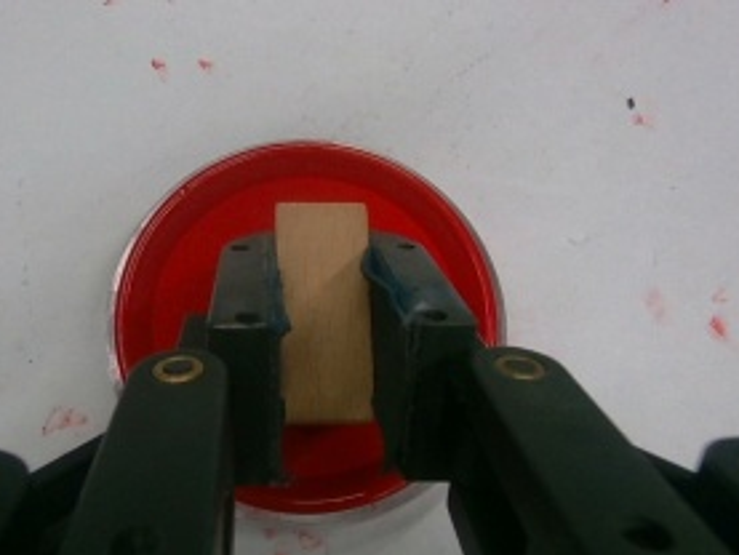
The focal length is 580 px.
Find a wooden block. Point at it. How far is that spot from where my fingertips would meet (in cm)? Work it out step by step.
Where the fingertips would meet: at (314, 295), depth ≈ 10.8 cm
Wooden block: at (321, 230), depth ≈ 10.5 cm
Ahead = object depth − fingertip depth = 10.5 − 10.8 = -0.3 cm
Right of the fingertips ≈ 0.1 cm
Down from the fingertips ≈ -1.2 cm
Total distance = √(ahead² + right² + down²) = √((-0.3)² + 0.1² + (-1.2)²) = 1.2 cm
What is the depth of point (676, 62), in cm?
14.7
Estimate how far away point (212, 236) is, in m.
0.12
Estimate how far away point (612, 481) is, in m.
0.06
